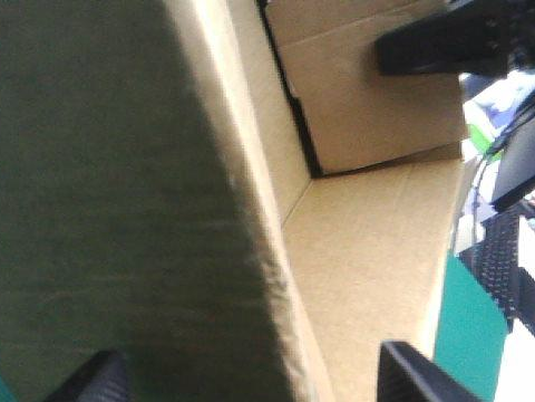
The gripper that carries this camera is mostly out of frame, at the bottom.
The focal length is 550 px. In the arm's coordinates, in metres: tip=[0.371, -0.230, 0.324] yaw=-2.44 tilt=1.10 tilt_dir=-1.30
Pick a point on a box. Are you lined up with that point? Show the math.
Box: at (368, 117)
Going straight down, the gripper lands at: (253, 385)
Gap right in the image ≈ 0.132 m
Gap up in the image ≈ 0.199 m
Image right, in the arm's axes = (cos(yaw), sin(yaw)) = (cos(-2.44), sin(-2.44)) = (-0.764, -0.645)
Image up, in the arm's axes = (-sin(yaw), cos(yaw)) = (0.645, -0.764)
Move = gap right × image right + gap up × image up = 0.132 × (-0.764, -0.645) + 0.199 × (0.645, -0.764) = (0.028, -0.237) m
New position = tip + move = (0.371, -0.230) + (0.028, -0.237) = (0.399, -0.467) m
Distance to move = √(0.028² + (-0.237)²) = 0.239 m
Lined up (within 0.02 m)? 0.239 ≥ 0.02, so no
